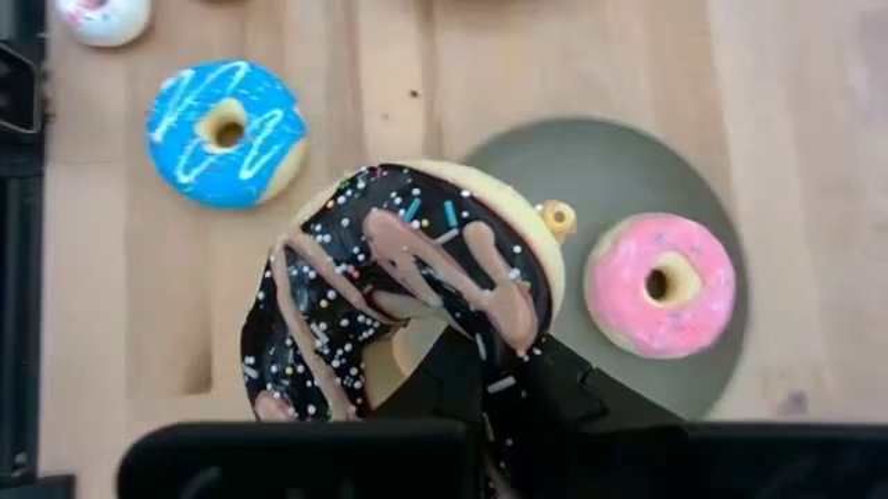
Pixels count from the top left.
How wide should I open the fingers to get around the blue-sprinkled donut @ (224,99)? [centimeters] Answer in a sentence.
Answer: A gripper closing on the blue-sprinkled donut @ (224,99) needs an opening of about 8 cm.
What's the distance from my viewpoint to the grey plate @ (580,161)? [centimeters] Answer in a sentence.
Answer: The grey plate @ (580,161) lies at roughly 27 cm from the camera.
how wide would u say the pink donut @ (661,284) is
[centimeters] Answer in a sentence.
Answer: The span of the pink donut @ (661,284) from edge to edge is 8 cm.
What distance is the blue-sprinkled donut @ (224,99) from the camera at? [centimeters] Answer in a sentence.
Answer: The camera's distance to the blue-sprinkled donut @ (224,99) comes out to 24 cm.
